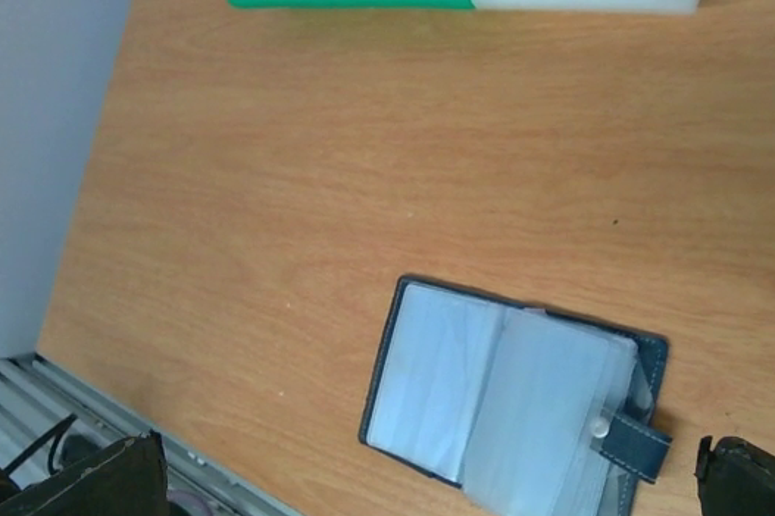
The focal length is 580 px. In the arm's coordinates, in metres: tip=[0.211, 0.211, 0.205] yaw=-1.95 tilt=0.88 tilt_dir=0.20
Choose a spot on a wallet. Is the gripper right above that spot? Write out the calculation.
Wallet: at (513, 400)
Where the gripper would land: (679, 431)
Error right in the image ≈ -0.071 m
Error up in the image ≈ 0.015 m
Image right, in the arm's axes = (cos(yaw), sin(yaw)) = (cos(-1.95), sin(-1.95)) = (-0.370, -0.929)
Image up, in the arm's axes = (-sin(yaw), cos(yaw)) = (0.929, -0.370)
Move = error right × image right + error up × image up = -0.071 × (-0.370, -0.929) + 0.015 × (0.929, -0.370) = (0.040, 0.060) m
Target = tip + move = (0.211, 0.211) + (0.040, 0.060) = (0.251, 0.271) m
Distance to move = √(0.040² + 0.060²) = 0.072 m
Lined up (within 0.02 m)? 0.072 ≥ 0.02, so no
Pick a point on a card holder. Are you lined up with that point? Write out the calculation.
Card holder: at (625, 440)
Where the gripper would land: (679, 431)
Error right in the image ≈ -0.019 m
Error up in the image ≈ -0.003 m
Image right, in the arm's axes = (cos(yaw), sin(yaw)) = (cos(-1.95), sin(-1.95)) = (-0.370, -0.929)
Image up, in the arm's axes = (-sin(yaw), cos(yaw)) = (0.929, -0.370)
Move = error right × image right + error up × image up = -0.019 × (-0.370, -0.929) + (-0.003) × (0.929, -0.370) = (0.004, 0.019) m
Target = tip + move = (0.211, 0.211) + (0.004, 0.019) = (0.215, 0.230) m
Distance to move = √(0.004² + 0.019²) = 0.019 m
Lined up (within 0.02 m)? 0.019 < 0.02, so yes
